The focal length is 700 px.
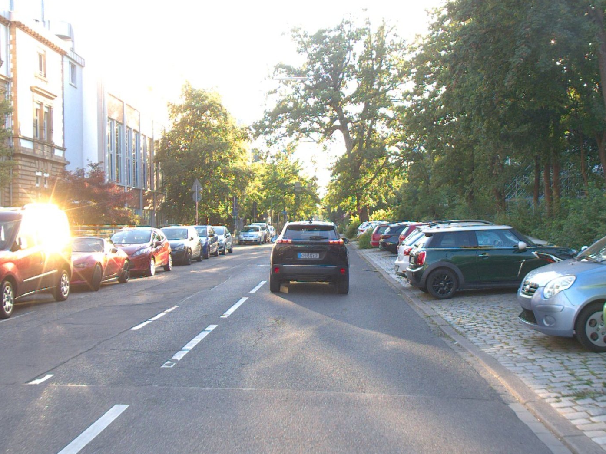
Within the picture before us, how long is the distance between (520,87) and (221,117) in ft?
146

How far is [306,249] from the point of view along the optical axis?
14732 millimetres

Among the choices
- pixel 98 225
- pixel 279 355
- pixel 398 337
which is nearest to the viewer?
pixel 279 355

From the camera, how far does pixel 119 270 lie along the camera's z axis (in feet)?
60.2

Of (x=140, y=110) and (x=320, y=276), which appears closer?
(x=320, y=276)

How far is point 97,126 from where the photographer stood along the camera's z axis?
4881cm

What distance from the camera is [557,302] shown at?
825 centimetres

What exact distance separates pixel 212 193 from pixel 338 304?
1760 inches

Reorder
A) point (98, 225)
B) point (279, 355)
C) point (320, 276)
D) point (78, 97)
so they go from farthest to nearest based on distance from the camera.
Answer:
point (78, 97), point (98, 225), point (320, 276), point (279, 355)

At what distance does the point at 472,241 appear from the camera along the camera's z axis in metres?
14.9

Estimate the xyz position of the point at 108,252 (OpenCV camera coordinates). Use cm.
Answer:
(-502, 63, 1803)

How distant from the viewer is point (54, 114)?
43.2 m

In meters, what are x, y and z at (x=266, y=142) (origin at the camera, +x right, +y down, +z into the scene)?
(-3.09, -6.81, 59.31)

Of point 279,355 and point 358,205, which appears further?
point 358,205

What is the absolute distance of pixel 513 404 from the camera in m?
6.18

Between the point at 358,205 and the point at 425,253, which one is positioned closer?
the point at 425,253

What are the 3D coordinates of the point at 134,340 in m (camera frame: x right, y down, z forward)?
(-2.15, 1.39, 8.93)

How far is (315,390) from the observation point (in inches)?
252

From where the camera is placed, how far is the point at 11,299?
1182 centimetres

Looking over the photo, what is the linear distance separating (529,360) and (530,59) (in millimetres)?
9694

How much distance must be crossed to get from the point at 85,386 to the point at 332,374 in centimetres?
239

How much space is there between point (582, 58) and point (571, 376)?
12.4 m

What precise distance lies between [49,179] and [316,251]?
26.6 metres
